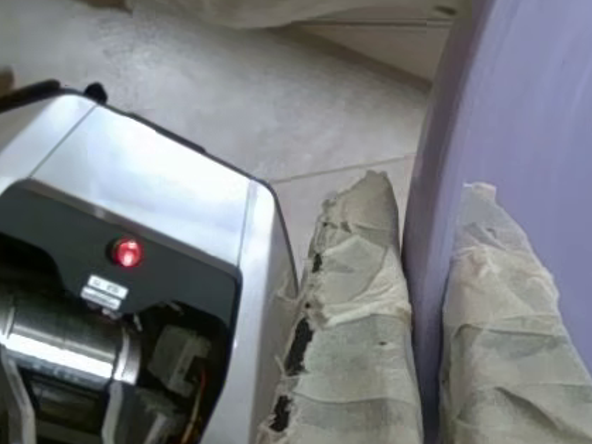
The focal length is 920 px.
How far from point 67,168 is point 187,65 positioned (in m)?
0.322

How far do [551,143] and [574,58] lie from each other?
0.014 meters

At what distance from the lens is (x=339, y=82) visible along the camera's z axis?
48.80 inches

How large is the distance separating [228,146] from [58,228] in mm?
371

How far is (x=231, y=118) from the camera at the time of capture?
1184 millimetres

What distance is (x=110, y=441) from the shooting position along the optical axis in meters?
0.894

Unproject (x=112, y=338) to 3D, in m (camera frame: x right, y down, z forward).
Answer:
(-0.182, 0.118, 0.932)

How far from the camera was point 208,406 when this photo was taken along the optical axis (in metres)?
1.005

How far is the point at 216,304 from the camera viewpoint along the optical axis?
3.120 ft

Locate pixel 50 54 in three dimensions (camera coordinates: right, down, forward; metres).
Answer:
(-0.276, -0.188, 1.070)

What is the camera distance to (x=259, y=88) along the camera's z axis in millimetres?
1190

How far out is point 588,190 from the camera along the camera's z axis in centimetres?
16.2

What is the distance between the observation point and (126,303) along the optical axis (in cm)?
90.8

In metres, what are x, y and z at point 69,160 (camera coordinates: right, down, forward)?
(-0.207, -0.055, 0.867)

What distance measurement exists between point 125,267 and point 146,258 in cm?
2.2

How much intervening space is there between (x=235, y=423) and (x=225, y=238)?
0.691 ft

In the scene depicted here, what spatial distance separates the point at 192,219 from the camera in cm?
91.9

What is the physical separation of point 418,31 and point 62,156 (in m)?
0.369
